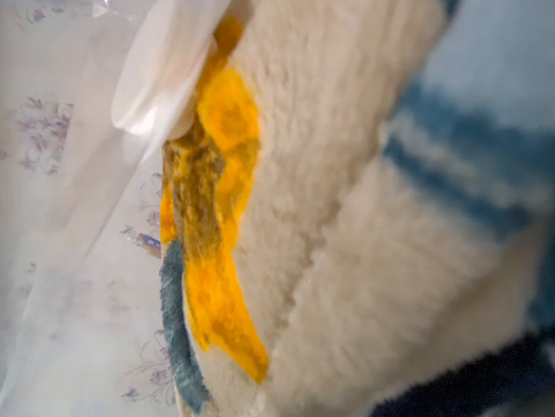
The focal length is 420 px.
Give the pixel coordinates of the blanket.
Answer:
(335, 193)

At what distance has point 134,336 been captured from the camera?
2.124ft

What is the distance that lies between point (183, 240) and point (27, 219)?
589mm

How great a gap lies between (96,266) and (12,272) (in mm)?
111

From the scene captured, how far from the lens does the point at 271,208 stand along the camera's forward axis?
0.088m

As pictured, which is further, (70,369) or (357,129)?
(70,369)

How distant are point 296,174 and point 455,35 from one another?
0.040 m

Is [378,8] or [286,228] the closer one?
[378,8]

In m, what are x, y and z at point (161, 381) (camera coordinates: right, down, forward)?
(-0.181, 0.253, 0.648)

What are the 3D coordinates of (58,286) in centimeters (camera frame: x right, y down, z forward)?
(-32.4, 11.0, 62.9)

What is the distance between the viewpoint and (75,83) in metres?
0.676

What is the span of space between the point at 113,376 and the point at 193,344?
563mm

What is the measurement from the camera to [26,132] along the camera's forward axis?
646mm

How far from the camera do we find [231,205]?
107mm

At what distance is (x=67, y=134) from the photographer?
658 millimetres

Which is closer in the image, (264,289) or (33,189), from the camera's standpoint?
(264,289)

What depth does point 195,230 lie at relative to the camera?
0.437ft

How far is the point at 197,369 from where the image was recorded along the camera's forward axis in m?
0.153
